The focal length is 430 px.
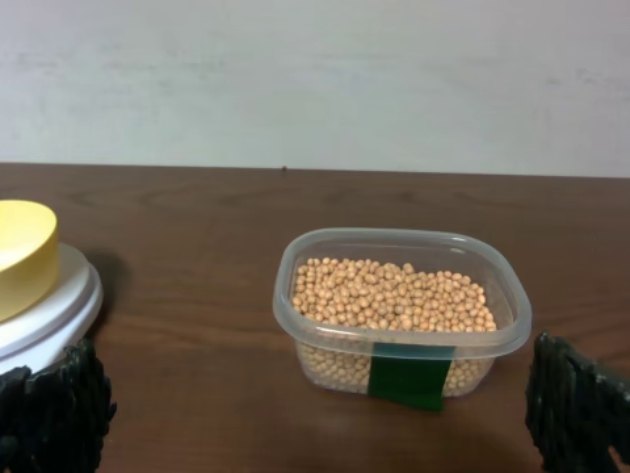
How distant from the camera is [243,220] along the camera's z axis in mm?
497

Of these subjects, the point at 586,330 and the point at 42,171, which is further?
the point at 42,171

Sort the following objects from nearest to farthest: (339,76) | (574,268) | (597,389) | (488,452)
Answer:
(597,389)
(488,452)
(574,268)
(339,76)

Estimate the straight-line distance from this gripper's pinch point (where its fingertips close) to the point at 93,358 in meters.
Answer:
0.046

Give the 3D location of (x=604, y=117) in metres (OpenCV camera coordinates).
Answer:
(0.383, -0.157, 0.562)

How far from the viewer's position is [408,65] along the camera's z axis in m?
0.538

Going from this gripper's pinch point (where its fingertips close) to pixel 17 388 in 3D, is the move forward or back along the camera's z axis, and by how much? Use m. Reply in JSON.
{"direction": "back", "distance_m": 0.024}

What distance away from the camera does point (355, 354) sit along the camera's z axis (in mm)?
254

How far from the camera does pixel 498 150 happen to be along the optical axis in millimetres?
591

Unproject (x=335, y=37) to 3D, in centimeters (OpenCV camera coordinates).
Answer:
(2.5, -24.6, 52.5)

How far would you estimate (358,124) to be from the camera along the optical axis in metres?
0.580

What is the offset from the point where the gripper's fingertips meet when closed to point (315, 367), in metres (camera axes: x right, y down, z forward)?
(0.002, 0.051, 0.184)

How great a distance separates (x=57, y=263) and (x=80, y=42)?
1.186 ft

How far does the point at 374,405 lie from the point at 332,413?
0.094ft

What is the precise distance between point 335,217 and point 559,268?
0.237 meters

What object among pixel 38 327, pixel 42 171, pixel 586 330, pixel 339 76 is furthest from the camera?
pixel 42 171

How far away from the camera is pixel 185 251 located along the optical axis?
0.442 metres

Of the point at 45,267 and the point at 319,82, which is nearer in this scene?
the point at 45,267

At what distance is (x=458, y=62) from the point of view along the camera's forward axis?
534 millimetres

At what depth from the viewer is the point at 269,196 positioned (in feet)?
1.794

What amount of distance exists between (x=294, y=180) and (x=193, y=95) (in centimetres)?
17.7

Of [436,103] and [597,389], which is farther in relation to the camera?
[436,103]

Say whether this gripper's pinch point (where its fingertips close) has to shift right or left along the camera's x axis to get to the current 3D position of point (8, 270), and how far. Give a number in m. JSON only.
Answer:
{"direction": "left", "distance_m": 0.196}

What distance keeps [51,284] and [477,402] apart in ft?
1.028

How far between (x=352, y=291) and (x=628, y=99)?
502mm

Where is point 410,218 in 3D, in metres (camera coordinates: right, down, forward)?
(0.110, -0.021, 0.497)

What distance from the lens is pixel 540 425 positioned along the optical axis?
94mm
